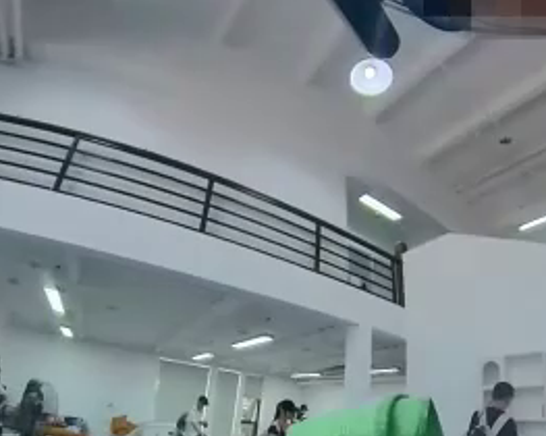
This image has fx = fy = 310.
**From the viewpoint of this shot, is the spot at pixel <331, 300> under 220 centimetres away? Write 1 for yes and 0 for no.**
0

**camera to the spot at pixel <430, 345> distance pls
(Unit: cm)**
357.4 centimetres.

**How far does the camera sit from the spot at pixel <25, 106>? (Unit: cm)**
289.9 centimetres.

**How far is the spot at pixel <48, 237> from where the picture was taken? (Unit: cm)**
221.8 centimetres.

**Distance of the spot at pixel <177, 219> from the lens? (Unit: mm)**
3152 millimetres.

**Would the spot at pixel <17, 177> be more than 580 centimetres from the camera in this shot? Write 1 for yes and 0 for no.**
0

